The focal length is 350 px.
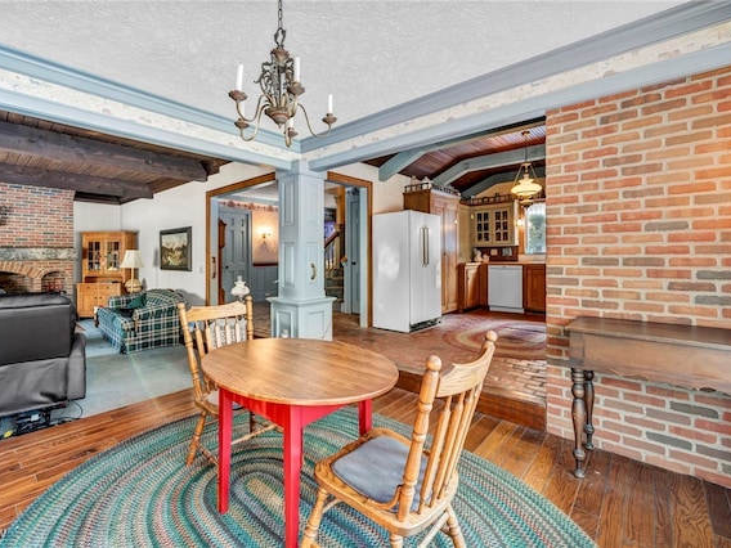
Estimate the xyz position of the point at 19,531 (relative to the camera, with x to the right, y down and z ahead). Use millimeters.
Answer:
(-1563, 1166, 1513)

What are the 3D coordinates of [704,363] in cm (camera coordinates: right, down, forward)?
(153, 40, 168)

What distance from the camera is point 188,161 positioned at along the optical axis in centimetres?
498

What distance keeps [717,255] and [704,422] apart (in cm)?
90

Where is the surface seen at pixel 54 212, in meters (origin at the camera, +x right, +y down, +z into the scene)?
(-5.96, -1.17, 6.45)

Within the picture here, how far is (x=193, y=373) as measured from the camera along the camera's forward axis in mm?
2040

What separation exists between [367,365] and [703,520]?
171 centimetres

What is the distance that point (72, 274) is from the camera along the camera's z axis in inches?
265

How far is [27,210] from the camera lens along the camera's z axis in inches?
243

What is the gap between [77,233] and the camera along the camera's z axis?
731cm

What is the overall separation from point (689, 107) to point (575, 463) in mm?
2073

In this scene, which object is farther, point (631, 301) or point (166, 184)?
point (166, 184)

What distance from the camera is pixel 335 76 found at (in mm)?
2463

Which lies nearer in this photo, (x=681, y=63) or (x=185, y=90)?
(x=681, y=63)

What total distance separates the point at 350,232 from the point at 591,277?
4.34 metres

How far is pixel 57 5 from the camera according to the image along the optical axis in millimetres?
1691

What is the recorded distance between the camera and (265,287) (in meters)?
8.47

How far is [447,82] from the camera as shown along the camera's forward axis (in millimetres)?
2610

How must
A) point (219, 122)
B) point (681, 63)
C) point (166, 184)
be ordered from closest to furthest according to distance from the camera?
point (681, 63), point (219, 122), point (166, 184)

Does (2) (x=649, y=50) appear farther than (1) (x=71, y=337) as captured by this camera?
No

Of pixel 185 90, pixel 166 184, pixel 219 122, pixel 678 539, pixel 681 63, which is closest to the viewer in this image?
pixel 678 539

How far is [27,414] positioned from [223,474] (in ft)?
7.44

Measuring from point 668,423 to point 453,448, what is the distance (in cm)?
173
